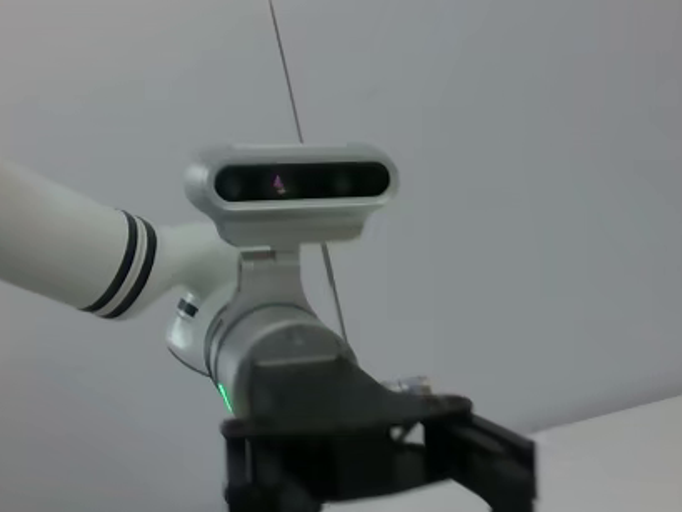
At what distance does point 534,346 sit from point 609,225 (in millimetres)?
127

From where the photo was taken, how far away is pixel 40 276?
521mm

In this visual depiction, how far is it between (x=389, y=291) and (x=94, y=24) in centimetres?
33.2

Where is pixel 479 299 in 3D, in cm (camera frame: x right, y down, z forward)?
(12.3, 3.8, 89.0)

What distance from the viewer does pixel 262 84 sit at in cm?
85.3

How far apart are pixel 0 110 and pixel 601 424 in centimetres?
56.4

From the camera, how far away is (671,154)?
2.949ft

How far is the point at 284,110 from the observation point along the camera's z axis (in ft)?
2.810

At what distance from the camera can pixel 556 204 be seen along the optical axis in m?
0.892

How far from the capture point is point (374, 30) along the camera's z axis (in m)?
0.860

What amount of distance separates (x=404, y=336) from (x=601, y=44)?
12.18 inches

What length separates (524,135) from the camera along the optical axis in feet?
2.896

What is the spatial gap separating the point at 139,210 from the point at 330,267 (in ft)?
0.553

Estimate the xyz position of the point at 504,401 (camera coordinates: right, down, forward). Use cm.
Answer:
(14.6, 12.9, 89.9)

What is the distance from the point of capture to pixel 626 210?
2.952 feet

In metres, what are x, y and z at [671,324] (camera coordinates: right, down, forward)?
(0.300, 0.062, 0.914)

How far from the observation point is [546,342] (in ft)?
2.956

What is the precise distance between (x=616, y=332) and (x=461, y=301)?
0.481ft
